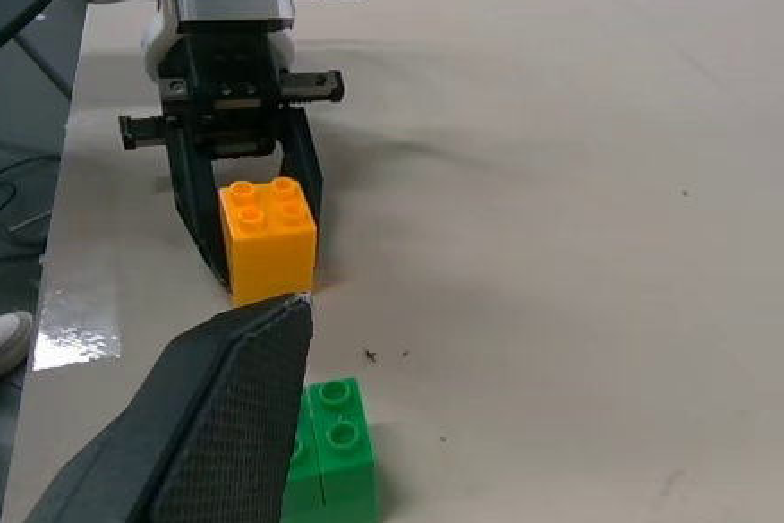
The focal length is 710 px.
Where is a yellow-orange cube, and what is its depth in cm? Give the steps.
Pixel: (269, 224)
Opposite edges: (226, 245), (315, 232)
Apparent size = √((315 - 226)² + (245 - 232)²) = 90 px
True size ≈ 3.1 cm
Distance from the camera = focal length · true size / apparent size = 710 · 3.1 / 90 = 24.5 cm
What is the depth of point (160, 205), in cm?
32.0
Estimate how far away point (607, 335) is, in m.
0.283
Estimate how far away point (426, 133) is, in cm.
38.1
